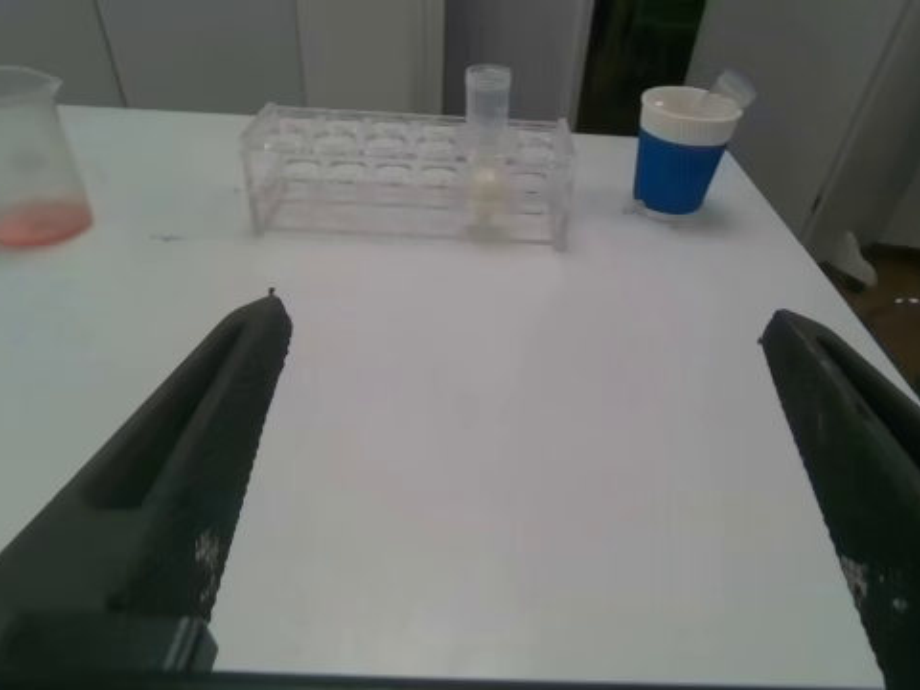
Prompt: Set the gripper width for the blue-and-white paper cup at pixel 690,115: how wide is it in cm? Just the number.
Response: 6.4

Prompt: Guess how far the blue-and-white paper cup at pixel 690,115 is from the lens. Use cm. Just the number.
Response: 49.9

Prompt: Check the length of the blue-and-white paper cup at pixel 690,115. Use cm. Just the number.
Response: 10.0

